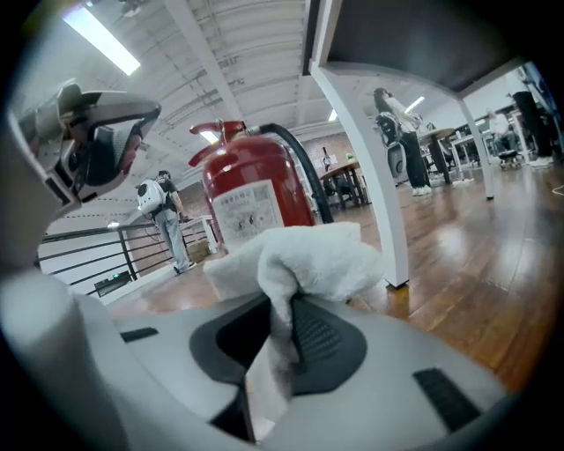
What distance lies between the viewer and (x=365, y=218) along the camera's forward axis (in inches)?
47.40

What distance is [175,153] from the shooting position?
257.6cm

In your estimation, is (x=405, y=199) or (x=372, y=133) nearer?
(x=372, y=133)

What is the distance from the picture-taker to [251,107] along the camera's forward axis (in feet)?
8.198

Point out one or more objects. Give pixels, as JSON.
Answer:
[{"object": "fire extinguisher", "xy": [247, 194]}, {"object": "white cloth", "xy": [309, 255]}]

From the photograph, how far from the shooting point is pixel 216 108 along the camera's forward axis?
2.149m

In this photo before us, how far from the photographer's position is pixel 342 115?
10.60 inches

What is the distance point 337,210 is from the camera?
2631mm

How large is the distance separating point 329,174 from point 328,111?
2776 millimetres

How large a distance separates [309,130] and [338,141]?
1.039 meters

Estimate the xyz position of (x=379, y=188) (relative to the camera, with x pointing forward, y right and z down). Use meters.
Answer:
(0.267, 0.223, -0.085)

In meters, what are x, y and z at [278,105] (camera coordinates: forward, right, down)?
(2.699, -0.125, -3.013)

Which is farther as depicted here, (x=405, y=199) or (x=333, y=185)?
(x=333, y=185)

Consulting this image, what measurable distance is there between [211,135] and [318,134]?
3218 millimetres

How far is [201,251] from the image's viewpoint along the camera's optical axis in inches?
101.13

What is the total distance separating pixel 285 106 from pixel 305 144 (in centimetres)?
138.0

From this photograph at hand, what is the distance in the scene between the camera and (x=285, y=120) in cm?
335.5

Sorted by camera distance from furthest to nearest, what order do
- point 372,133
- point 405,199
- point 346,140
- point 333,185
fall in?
point 346,140 → point 333,185 → point 405,199 → point 372,133
